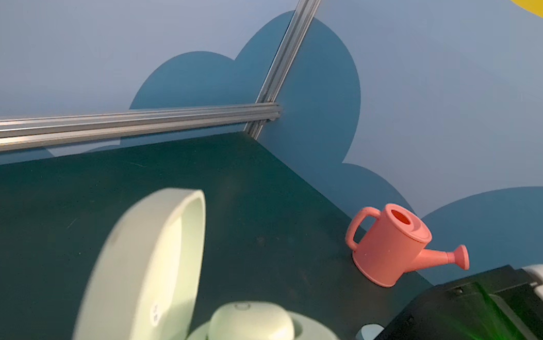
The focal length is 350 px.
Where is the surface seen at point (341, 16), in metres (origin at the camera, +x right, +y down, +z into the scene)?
(0.152, -0.316, 0.763)

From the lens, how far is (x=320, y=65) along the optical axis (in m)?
0.81

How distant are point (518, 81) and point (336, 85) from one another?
334 mm

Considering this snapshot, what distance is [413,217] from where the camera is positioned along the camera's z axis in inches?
25.19

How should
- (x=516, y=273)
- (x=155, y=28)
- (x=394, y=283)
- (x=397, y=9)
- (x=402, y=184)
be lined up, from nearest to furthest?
(x=516, y=273)
(x=155, y=28)
(x=394, y=283)
(x=397, y=9)
(x=402, y=184)

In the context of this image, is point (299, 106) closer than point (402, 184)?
No

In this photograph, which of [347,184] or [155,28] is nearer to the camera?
[155,28]

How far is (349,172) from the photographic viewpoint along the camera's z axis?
81.6 cm

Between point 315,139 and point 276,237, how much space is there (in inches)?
11.83

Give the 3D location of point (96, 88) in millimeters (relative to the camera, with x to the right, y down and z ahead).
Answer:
(-277, -120, 528)

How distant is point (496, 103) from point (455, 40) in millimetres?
135

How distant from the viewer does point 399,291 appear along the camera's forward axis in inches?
26.83

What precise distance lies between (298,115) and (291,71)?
10.3 centimetres

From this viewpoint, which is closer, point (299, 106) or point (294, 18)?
point (294, 18)

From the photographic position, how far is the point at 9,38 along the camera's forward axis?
1.326 feet

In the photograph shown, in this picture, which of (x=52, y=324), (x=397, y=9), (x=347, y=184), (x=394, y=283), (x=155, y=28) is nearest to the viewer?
(x=52, y=324)

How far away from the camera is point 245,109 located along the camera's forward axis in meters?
0.79

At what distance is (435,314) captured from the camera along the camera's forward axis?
0.18 metres

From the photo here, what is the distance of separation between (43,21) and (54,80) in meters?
0.08

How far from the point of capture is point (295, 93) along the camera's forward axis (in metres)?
0.85

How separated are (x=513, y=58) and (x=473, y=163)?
18.8 cm

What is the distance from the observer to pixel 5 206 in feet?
1.34

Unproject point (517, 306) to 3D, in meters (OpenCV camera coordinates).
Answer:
(0.120, 0.062, 0.178)
